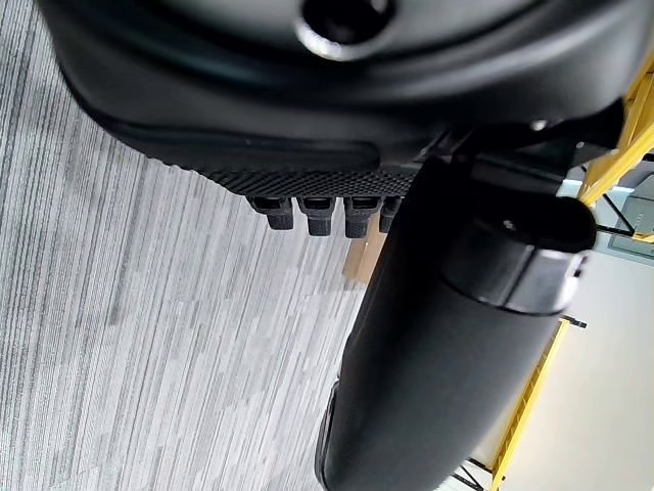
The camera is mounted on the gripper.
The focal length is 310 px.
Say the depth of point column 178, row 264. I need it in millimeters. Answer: 797 millimeters
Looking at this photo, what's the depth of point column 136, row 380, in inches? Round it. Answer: 32 inches
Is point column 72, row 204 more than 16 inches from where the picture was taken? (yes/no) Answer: Yes
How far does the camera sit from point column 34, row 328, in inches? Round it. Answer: 22 inches
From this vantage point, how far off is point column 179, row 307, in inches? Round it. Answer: 34 inches
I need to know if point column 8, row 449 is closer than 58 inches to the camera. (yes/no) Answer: Yes
